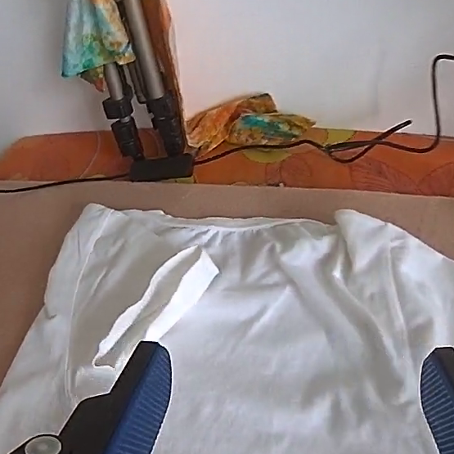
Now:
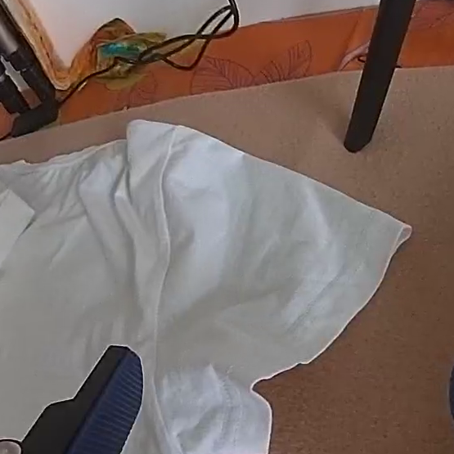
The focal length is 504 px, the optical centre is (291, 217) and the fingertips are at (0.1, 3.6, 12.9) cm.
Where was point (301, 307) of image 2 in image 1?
out of view
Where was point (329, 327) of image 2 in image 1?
out of view
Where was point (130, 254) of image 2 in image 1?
[369, 331]
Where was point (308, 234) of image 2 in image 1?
out of view
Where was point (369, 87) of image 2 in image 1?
out of view
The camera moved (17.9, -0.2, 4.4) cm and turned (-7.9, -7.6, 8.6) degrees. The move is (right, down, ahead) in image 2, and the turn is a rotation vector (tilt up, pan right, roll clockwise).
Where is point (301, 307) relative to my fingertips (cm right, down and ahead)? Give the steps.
In image 1: out of view, so can't triangulate
Depth: about 20.6 cm
Right of the camera = (x - centre x) * depth / focal length = (301 - 291) * 20.6 / 504 = 0.4 cm
Down from the camera = (y - centre y) * depth / focal length = (307 - 217) * 20.6 / 504 = 3.7 cm
Offset = (right, down, depth) - fingertips = (0.4, 3.7, 20.6) - (0.1, 3.6, 12.9) = (0.3, 0.1, 7.7) cm
Would the fingertips close on that exact spot? no
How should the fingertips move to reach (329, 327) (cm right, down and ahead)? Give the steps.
In image 1: out of view, so can't triangulate
Depth: about 20.1 cm
Right of the camera = (x - centre x) * depth / focal length = (329 - 291) * 20.1 / 504 = 1.5 cm
Down from the camera = (y - centre y) * depth / focal length = (327 - 217) * 20.1 / 504 = 4.4 cm
Offset = (right, down, depth) - fingertips = (1.5, 4.4, 20.1) - (0.1, 3.6, 12.9) = (1.4, 0.8, 7.2) cm
Would the fingertips close on that exact spot? no
